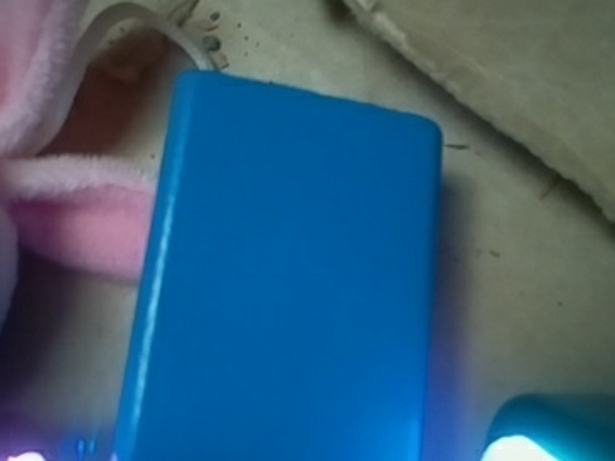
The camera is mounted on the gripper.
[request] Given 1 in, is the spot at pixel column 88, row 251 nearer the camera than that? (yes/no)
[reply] No
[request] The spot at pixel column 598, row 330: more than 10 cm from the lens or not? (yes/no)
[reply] No
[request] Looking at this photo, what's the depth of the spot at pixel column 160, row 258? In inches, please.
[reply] 2.1 in
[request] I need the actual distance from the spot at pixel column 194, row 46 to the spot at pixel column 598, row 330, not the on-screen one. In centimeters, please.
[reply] 6.6 cm
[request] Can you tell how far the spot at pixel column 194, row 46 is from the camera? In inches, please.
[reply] 3.2 in
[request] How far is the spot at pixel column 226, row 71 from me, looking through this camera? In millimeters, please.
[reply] 81 mm
